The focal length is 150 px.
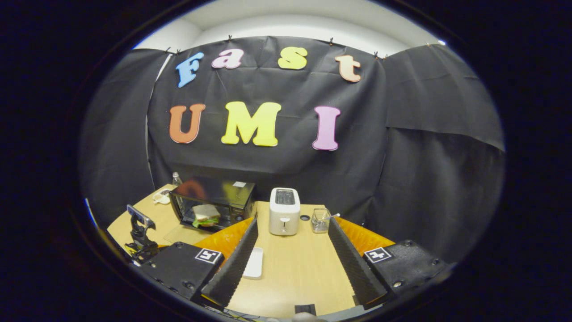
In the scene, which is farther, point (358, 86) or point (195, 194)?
point (358, 86)

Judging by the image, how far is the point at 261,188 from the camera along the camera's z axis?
2.841ft

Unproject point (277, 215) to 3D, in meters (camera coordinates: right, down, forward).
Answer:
(-0.036, 0.220, 0.505)

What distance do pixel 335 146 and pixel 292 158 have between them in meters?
0.279

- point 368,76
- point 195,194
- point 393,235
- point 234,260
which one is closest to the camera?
point 234,260

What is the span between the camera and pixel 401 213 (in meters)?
0.584

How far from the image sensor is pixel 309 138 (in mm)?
811

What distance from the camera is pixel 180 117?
0.724 m

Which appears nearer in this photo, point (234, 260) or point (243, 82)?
point (234, 260)

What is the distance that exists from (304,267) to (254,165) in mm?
669

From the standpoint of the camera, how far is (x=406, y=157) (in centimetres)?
61.3

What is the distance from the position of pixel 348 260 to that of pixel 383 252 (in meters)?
0.027

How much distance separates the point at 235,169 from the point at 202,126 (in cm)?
39.4

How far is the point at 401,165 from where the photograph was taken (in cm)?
65.0

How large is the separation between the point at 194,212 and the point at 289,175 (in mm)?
580

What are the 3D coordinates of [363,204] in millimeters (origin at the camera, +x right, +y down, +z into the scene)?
(556, 334, 898)

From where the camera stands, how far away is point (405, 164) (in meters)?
0.618

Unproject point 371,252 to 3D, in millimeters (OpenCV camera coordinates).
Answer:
(55, 65, 64)

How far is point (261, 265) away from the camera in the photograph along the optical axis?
1.113ft

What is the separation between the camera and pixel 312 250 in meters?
0.451

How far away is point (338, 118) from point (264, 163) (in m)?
0.537

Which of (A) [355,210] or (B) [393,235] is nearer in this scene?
(B) [393,235]

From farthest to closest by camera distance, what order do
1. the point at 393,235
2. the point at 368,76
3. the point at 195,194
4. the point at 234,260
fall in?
1. the point at 368,76
2. the point at 393,235
3. the point at 195,194
4. the point at 234,260
